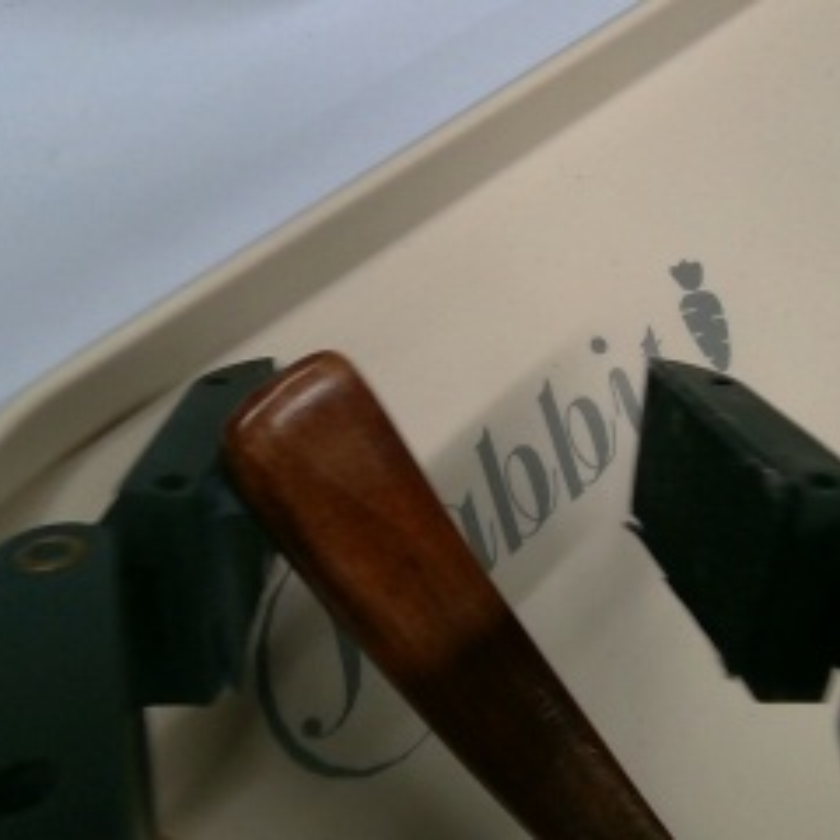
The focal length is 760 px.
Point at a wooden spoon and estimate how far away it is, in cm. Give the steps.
Pixel: (421, 593)
Edge pixels: (380, 668), (496, 590)
Apparent span = √((496 - 380)² + (668 - 590)²) = 140 px
Physical span ≈ 1.5 cm
Depth = focal length · physical span / apparent span = 760 · 1.5 / 140 = 8.1 cm
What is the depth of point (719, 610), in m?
0.081
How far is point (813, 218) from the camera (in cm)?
14.1
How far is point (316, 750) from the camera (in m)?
0.102
